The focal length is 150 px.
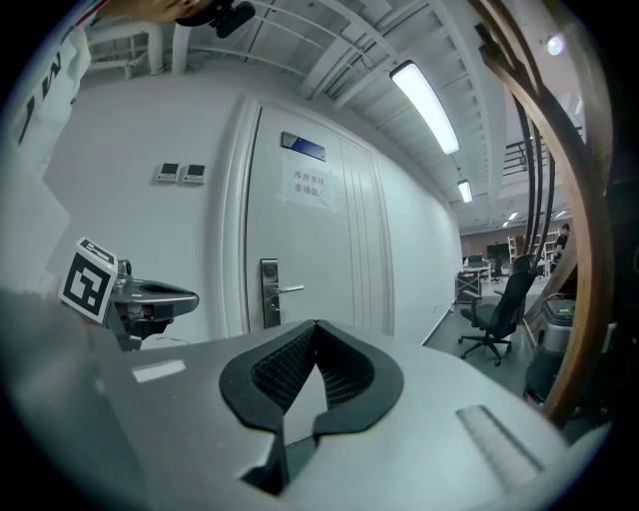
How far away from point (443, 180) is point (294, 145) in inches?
112.25

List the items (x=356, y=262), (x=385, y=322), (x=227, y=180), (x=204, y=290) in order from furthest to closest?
(x=385, y=322)
(x=356, y=262)
(x=227, y=180)
(x=204, y=290)

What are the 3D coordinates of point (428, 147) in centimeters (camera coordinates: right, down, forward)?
(139.3, -134.4, 144.4)

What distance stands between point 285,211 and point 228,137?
43.6 centimetres

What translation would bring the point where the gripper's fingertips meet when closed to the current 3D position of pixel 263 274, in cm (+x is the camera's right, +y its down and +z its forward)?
(-21.0, 3.4, 45.1)

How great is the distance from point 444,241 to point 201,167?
3.019m

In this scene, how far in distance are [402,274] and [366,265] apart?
47.4 cm

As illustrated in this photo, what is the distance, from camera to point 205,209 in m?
0.466

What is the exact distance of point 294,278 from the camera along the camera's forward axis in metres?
0.635

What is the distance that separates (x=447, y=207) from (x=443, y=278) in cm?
184.8

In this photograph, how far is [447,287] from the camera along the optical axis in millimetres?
2017

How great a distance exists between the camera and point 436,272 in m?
1.688

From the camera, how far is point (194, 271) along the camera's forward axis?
432mm

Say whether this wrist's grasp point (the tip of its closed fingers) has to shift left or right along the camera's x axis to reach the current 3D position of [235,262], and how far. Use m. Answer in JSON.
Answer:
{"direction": "left", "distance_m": 0.300}

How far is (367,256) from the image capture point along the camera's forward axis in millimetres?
909

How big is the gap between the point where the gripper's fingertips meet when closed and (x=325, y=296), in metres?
0.631

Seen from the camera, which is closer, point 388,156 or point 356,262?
point 356,262

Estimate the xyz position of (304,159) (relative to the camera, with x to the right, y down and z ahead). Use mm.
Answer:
(-82, -493, 722)

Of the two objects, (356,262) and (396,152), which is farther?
(396,152)

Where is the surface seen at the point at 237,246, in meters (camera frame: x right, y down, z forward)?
(-0.305, -0.024, 0.520)

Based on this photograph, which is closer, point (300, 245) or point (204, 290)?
point (204, 290)

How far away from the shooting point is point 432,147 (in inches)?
56.23

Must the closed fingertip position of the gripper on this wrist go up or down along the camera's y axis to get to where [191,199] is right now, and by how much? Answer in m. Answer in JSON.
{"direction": "up", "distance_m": 0.249}

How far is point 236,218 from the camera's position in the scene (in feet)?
1.717

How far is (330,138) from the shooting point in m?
0.853

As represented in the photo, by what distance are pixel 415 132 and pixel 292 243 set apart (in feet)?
6.163

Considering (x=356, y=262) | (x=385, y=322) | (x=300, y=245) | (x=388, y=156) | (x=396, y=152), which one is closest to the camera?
(x=300, y=245)
